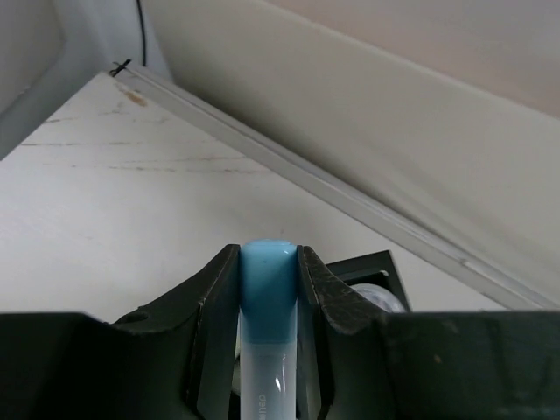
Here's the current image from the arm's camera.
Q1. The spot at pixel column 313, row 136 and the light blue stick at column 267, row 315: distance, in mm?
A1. 334

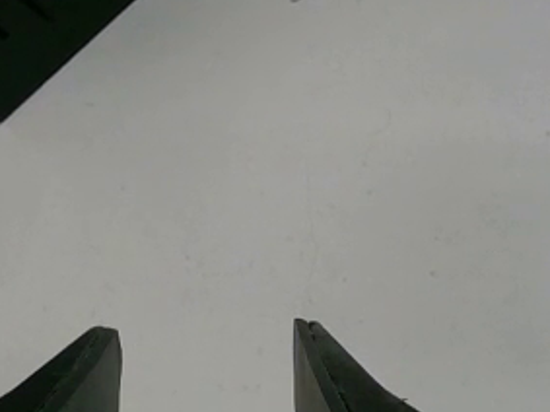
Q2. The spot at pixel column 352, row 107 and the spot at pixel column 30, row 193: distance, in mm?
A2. 247

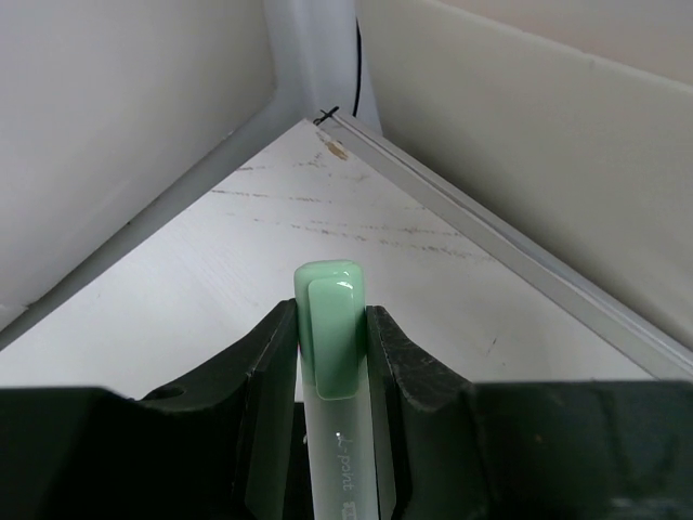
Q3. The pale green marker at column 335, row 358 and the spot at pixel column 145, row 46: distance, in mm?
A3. 367

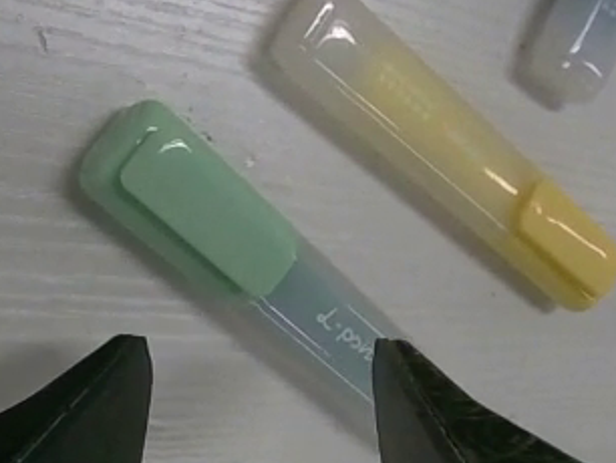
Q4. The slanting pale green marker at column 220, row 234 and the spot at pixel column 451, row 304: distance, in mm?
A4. 79

